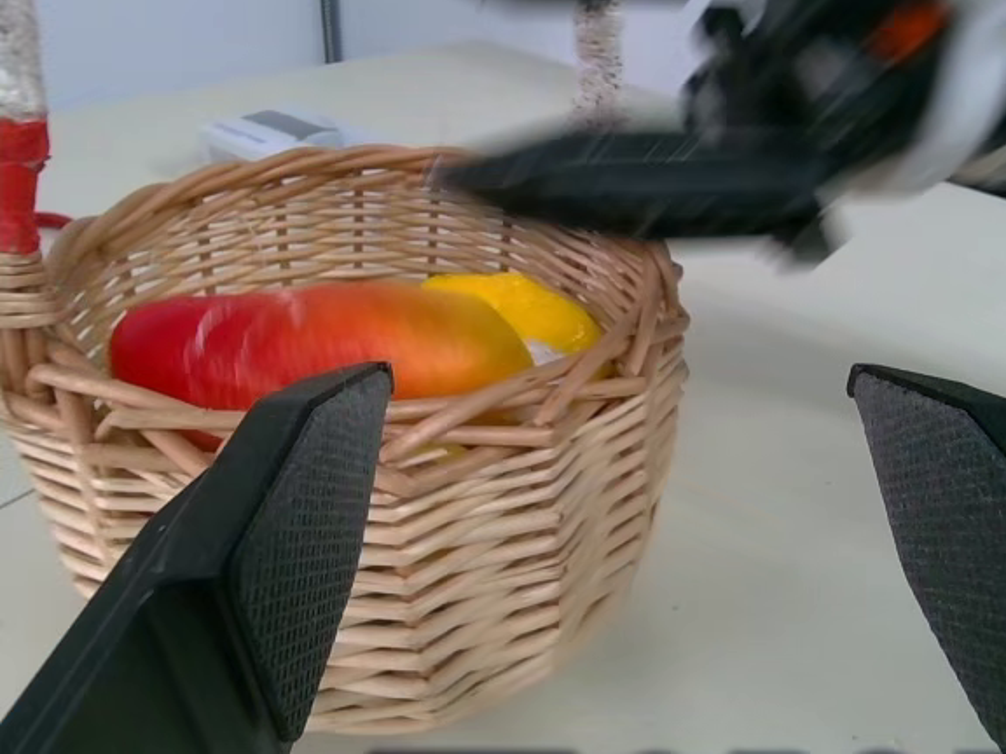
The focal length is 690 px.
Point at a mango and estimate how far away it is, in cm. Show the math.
Position in the image: (323, 346)
Edge pixels: (110, 358), (512, 331)
Size in the image = √((512 - 110)² + (358 - 331)²) = 403 px
Real size ≈ 11.4 cm
Depth = focal length · real size / size in the image = 690 · 11.4 / 403 = 19.5 cm
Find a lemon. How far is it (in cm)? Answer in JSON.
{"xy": [514, 302], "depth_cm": 26.8}
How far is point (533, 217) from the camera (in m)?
0.129
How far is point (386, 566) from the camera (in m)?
0.162
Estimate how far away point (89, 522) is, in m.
0.161
